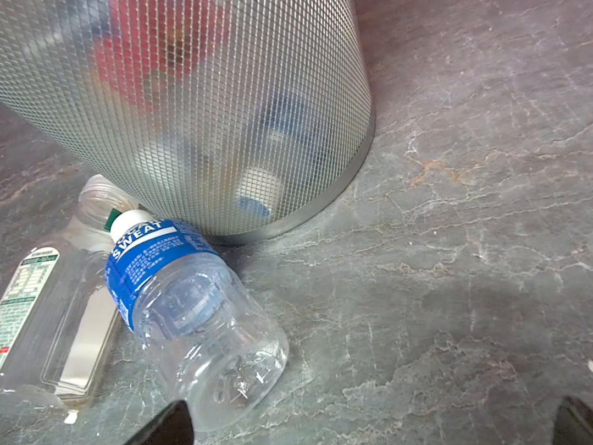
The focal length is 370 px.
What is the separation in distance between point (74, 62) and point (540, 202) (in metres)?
0.265

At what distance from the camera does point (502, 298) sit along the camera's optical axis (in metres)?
0.205

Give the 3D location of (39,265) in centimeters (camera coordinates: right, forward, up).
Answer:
(-16.6, 28.6, -2.6)

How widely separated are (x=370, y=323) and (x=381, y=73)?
0.232 metres

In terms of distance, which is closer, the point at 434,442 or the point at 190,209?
the point at 434,442

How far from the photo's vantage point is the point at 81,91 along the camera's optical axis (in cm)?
19.2

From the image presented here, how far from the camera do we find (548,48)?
11.21 inches

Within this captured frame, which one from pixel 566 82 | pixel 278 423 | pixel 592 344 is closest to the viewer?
pixel 592 344

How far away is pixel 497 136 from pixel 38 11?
271 mm

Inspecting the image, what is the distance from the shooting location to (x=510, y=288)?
0.206 meters

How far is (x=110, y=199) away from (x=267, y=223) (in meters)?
0.135

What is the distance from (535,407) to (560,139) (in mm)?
176

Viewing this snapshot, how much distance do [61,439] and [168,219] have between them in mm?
149

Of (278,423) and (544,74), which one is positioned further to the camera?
(544,74)

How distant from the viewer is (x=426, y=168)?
0.273 m

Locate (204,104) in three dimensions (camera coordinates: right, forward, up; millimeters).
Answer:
(-46, 207, 58)

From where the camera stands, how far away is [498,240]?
22.3cm

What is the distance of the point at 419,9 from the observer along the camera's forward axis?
0.382 meters

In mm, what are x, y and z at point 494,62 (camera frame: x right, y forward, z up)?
(177, 301, 134)

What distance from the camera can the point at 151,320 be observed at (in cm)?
22.5

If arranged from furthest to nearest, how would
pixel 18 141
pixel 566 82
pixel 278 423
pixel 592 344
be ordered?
pixel 18 141, pixel 566 82, pixel 278 423, pixel 592 344

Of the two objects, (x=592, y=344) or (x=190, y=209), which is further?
(x=190, y=209)

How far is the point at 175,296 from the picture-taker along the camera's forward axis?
222 mm
